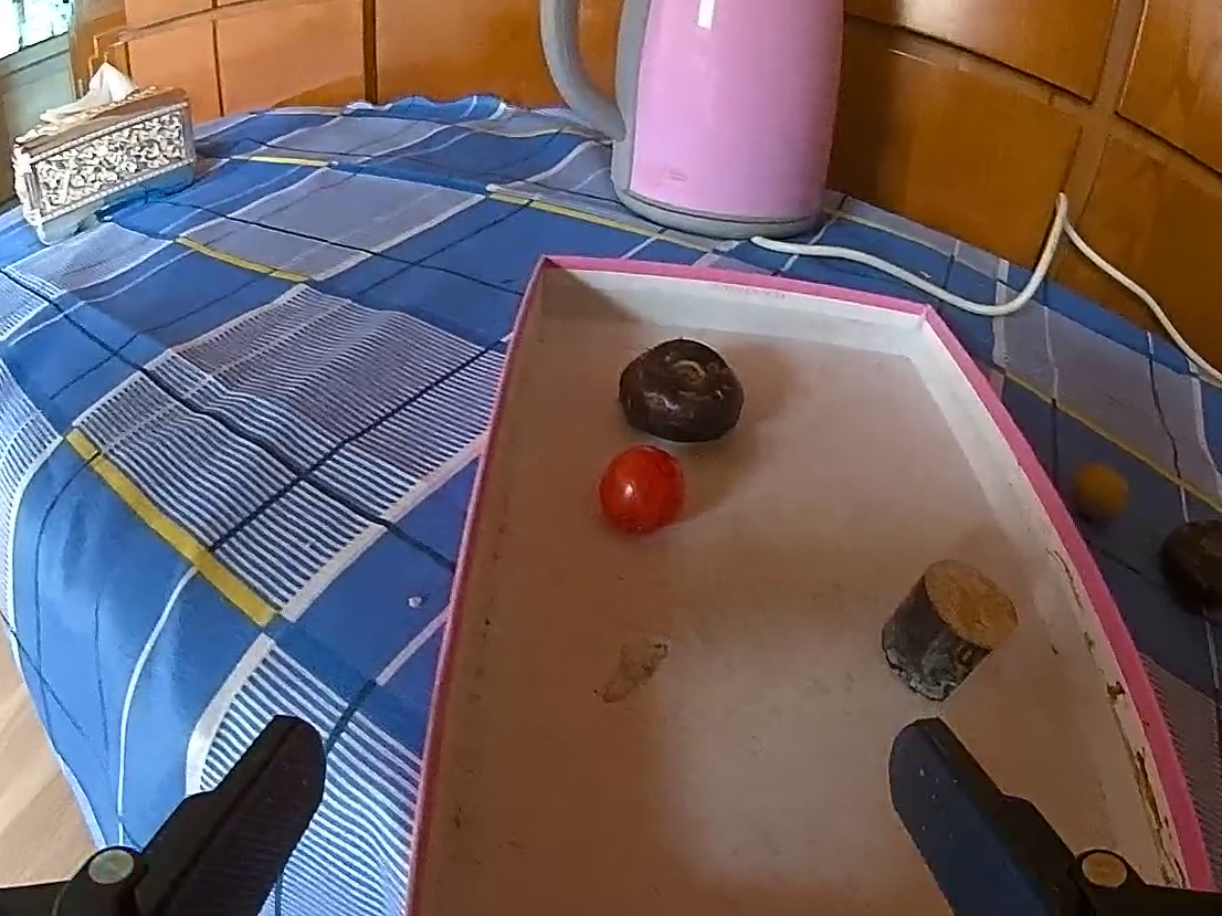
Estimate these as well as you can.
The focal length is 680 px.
Query: Sharing only one half of the picture, right or left, which half would mostly show the blue checked cloth at pixel [223, 370]?
(1) right (2) left
Result: 2
Query: What sign is the blue checked cloth at pixel [223, 370]'s horizontal offset from centre if leftward counts as positive, positive or negative?
(1) negative (2) positive
Result: 2
Query: Which direction of camera yaw, right or left, would take the tissue box at pixel [102, 160] farther from the middle of the image?
(1) right (2) left
Result: 1
